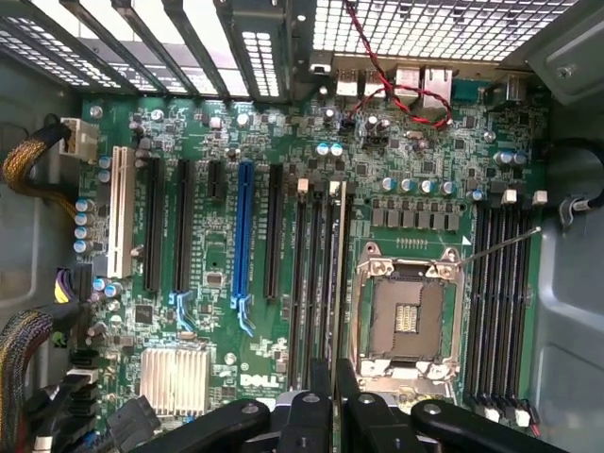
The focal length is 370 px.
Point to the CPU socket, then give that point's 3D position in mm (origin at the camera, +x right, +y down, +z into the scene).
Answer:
[408, 316], at (75, 60, 259)

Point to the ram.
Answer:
[337, 274]

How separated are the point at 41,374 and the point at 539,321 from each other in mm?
341

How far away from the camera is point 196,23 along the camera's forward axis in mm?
158

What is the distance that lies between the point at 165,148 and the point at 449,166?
19.7cm

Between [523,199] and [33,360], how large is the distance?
0.34 metres

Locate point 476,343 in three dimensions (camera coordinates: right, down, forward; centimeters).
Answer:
(12.2, 7.9, 25.7)

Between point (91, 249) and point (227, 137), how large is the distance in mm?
122

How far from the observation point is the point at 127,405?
0.21m

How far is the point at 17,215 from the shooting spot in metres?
0.21

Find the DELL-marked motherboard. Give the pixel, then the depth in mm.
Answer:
(212, 249), 257 mm

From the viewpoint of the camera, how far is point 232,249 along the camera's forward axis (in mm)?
257

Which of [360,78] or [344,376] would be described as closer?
[344,376]

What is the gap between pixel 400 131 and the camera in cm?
25.6

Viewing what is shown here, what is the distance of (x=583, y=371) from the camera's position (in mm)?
217

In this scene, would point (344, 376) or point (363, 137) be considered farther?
point (363, 137)

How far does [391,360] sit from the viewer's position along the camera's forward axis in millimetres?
258

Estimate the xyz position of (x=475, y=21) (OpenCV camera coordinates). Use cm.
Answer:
(8.3, -10.0, 17.5)

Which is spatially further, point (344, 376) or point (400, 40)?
point (400, 40)

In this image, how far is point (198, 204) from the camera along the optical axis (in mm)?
256
